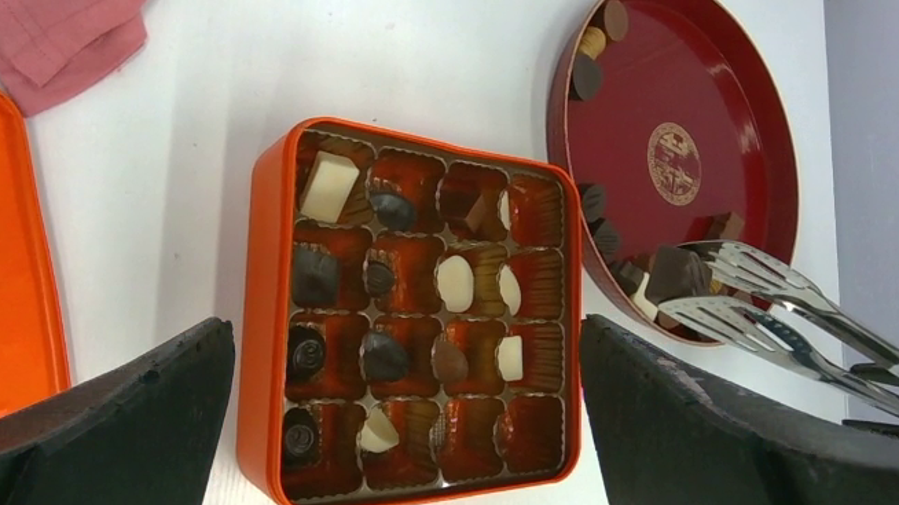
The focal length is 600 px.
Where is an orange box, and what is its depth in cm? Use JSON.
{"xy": [481, 439], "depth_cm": 33.2}
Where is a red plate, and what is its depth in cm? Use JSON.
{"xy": [687, 94], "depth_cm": 51.7}
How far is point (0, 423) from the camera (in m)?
0.083
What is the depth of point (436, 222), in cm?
33.8
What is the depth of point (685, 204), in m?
0.497
